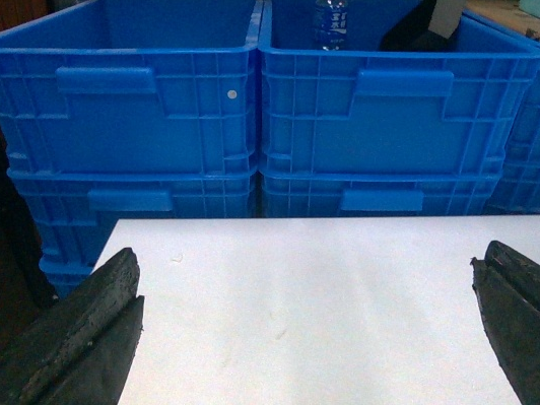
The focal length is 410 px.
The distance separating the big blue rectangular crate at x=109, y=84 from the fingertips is 39.9 cm.
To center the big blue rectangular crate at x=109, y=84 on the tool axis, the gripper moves 18.4 cm left and 7.2 cm down.
